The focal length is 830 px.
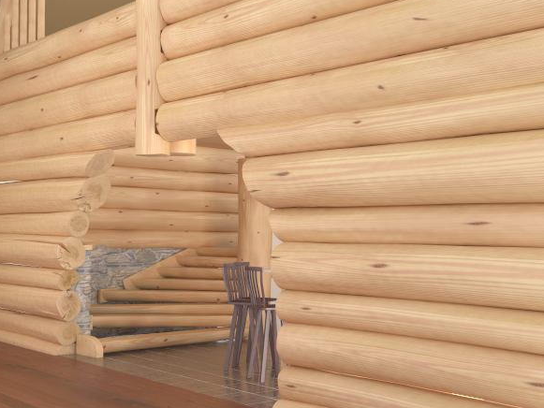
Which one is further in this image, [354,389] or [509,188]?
[354,389]

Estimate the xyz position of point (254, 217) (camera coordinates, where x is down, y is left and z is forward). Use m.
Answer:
(0.22, 0.29, 13.28)

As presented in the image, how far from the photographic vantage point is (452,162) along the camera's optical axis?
20.8ft

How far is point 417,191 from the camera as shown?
6.63m

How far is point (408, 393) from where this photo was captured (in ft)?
21.9

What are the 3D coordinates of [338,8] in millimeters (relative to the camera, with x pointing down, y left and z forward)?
(-1741, -589, 7569)

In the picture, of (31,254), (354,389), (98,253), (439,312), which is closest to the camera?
(439,312)

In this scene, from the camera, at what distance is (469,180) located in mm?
6229

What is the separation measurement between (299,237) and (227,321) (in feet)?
18.0

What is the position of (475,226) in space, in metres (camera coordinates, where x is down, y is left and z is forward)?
(0.17, -1.52, 6.32)

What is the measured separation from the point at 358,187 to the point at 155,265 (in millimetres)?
7260

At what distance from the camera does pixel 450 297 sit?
641cm

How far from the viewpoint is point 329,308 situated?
7.30 metres

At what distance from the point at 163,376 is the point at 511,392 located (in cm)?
479

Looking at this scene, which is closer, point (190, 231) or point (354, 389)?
point (354, 389)

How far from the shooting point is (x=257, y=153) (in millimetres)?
8273

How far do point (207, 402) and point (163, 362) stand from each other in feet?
8.50

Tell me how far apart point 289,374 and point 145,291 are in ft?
18.8

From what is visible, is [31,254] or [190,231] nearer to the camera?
[31,254]

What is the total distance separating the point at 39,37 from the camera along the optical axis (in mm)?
12169

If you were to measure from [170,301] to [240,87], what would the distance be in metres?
5.48

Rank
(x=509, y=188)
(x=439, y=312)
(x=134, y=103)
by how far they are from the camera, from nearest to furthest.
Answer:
(x=509, y=188), (x=439, y=312), (x=134, y=103)

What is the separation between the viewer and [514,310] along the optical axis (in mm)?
6090
